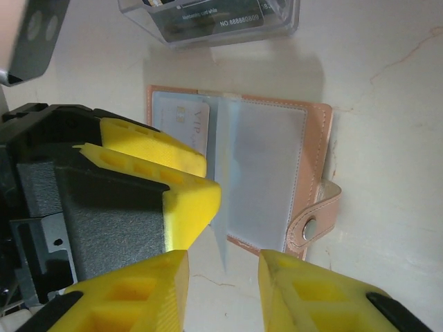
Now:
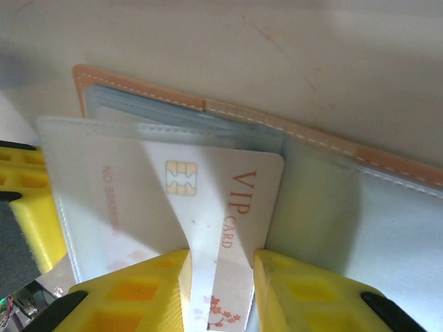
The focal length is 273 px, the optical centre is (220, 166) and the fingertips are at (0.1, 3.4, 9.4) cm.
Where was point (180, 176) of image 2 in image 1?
[180, 113]
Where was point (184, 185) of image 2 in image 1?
[181, 117]
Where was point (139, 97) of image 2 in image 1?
[173, 92]
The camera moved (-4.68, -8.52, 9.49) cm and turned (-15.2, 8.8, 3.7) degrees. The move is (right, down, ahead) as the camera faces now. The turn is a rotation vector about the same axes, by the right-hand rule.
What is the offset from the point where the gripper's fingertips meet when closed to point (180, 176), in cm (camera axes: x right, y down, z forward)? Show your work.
In image 1: (180, 113)
Lens distortion: small
With the camera's turn undone = (180, 113) rotated by (15.2, -8.8, -3.7) degrees = (123, 33)
Shift in y = 33 - 176 = -143 px
Pixels from centre = 33 - 166 = -133 px
Depth = (focal length × move down - pixels from centre × move ahead) / shift = (273 × (-8.52) - (-133) × 9.49) / (-143) = (-2325.96 - (-1262.17)) / (-143) = -1063.79 / (-143) = 7.4 cm
Right of the camera = (x - centre x) × depth / focal length = (180 - 220) × 7.4 / 273 = -1.1 cm
Down from the camera = (y - centre y) × depth / focal length = (176 - 166) × 7.4 / 273 = 0.3 cm
Offset = (right, down, depth) - fingertips = (-1.1, 0.3, 7.4) - (0.1, 3.4, 9.4) = (-1.2, -3.1, -2.0) cm
Between the fingers? no
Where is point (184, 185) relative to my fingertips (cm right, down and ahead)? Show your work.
In image 1: (181, 117)
Lens distortion: small
With the camera's turn undone = (181, 117) rotated by (15.2, -8.8, -3.7) degrees = (125, 37)
Shift in y = 37 - 185 = -148 px
Pixels from centre = 37 - 166 = -129 px
Depth = (focal length × move down - pixels from centre × move ahead) / shift = (273 × (-8.52) - (-129) × 9.49) / (-148) = (-2325.96 - (-1224.21)) / (-148) = -1101.75 / (-148) = 7.4 cm
Right of the camera = (x - centre x) × depth / focal length = (184 - 220) × 7.4 / 273 = -1.0 cm
Down from the camera = (y - centre y) × depth / focal length = (185 - 166) × 7.4 / 273 = 0.5 cm
Offset = (right, down, depth) - fingertips = (-1.0, 0.5, 7.4) - (0.1, 3.4, 9.4) = (-1.1, -2.9, -2.0) cm
Between the fingers? no
